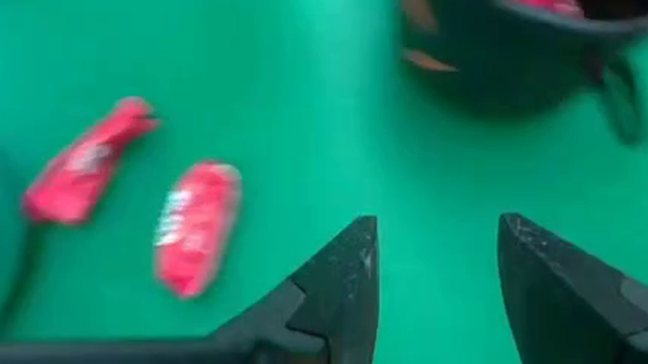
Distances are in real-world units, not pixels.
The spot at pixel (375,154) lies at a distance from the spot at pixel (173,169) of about 12.9 centimeters.
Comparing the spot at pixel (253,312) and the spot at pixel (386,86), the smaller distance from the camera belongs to the spot at pixel (253,312).
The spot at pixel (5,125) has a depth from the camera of 34.4 centimeters.
